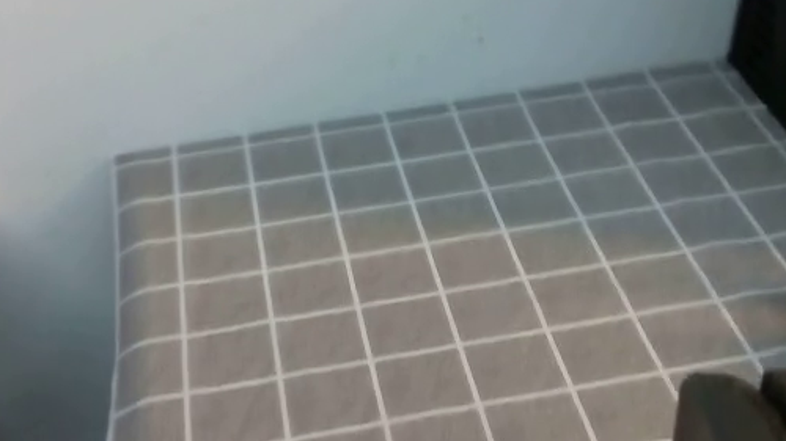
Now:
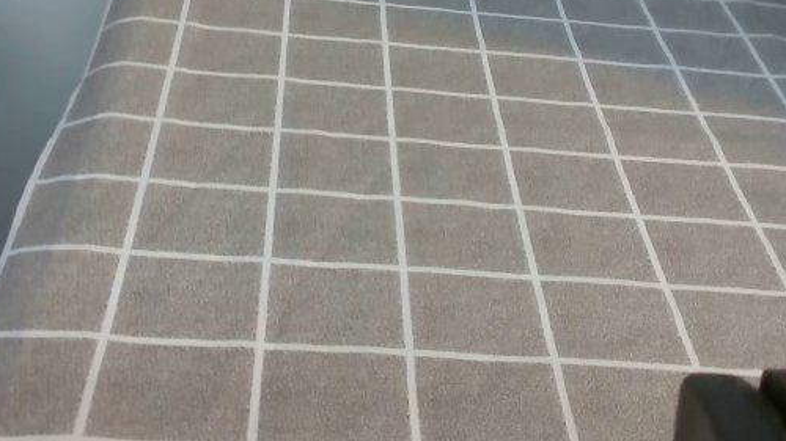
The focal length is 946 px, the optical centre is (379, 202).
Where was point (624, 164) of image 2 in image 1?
[554, 335]
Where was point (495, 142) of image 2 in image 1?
[451, 340]
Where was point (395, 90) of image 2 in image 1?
[363, 307]
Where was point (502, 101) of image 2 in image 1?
[449, 294]
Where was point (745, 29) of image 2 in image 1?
[633, 156]
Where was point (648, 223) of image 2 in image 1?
[580, 393]
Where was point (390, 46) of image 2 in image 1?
[351, 259]
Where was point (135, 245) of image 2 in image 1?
out of view
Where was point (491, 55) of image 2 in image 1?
[433, 246]
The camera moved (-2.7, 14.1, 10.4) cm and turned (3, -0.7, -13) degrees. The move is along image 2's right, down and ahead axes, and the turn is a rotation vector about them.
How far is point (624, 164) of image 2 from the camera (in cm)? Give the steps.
Match in image 1: (554, 335)
Lens distortion: small
With the camera's turn undone = (554, 335) rotated by (-3, 0.7, 13) degrees = (527, 424)
Disparity in y = 424 − 164 = 260 px
Pixels from centre = 424 − 202 = 222 px
Depth = (focal length × move down − pixels from centre × move ahead) / disparity = (946 × 14.1 − 222 × 10.4) / 260 = (13338.6 − 2308.8) / 260 = 11029.8 / 260 = 42.4 cm
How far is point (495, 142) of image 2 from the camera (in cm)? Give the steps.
Match in image 1: (451, 340)
Lens distortion: small
With the camera's turn undone = (451, 340) rotated by (-3, 0.7, 13) degrees = (424, 405)
Disparity in y = 405 − 142 = 263 px
Pixels from centre = 405 − 202 = 203 px
Depth = (focal length × move down − pixels from centre × move ahead) / disparity = (946 × 14.1 − 203 × 10.4) / 263 = (13338.6 − 2111.2) / 263 = 11227.4 / 263 = 42.7 cm
